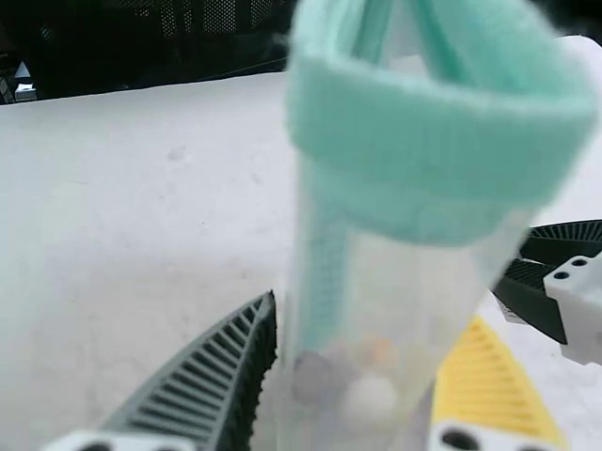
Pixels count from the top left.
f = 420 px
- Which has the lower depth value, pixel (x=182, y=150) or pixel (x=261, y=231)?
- Pixel (x=261, y=231)
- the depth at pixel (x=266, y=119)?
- About 41.8 centimeters
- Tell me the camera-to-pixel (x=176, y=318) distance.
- About 26.4 centimeters
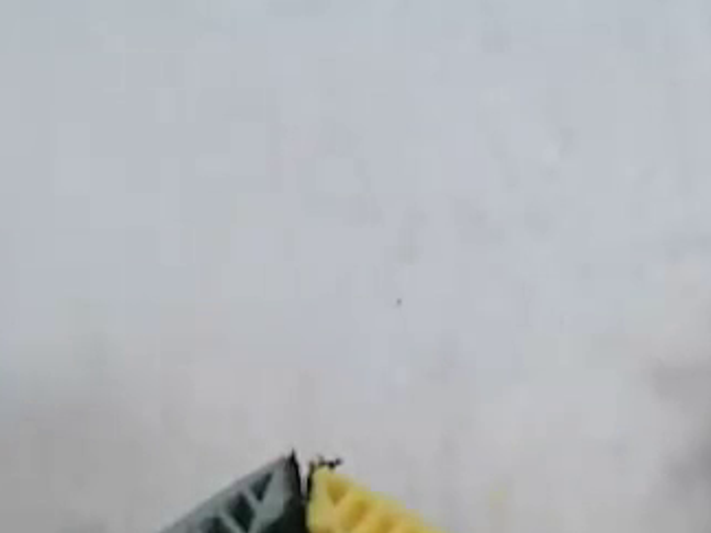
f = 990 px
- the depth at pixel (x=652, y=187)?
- About 21.8 centimeters
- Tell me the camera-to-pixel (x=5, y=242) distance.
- About 22.6 centimeters
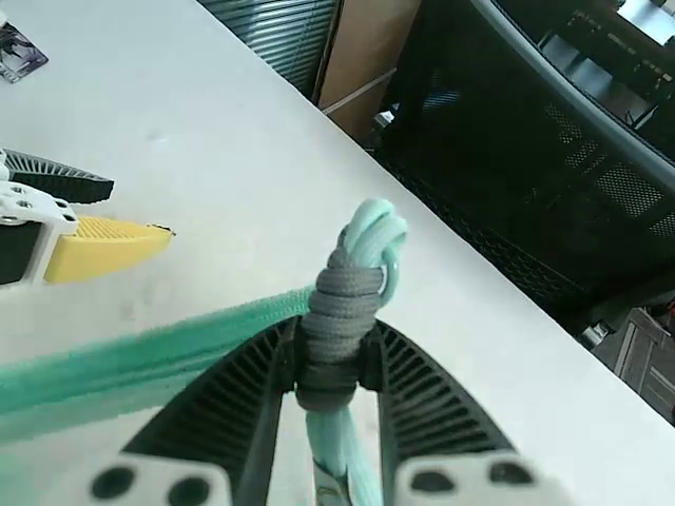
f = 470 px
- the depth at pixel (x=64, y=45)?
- About 50.1 centimeters
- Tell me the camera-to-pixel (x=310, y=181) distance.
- About 50.8 centimeters
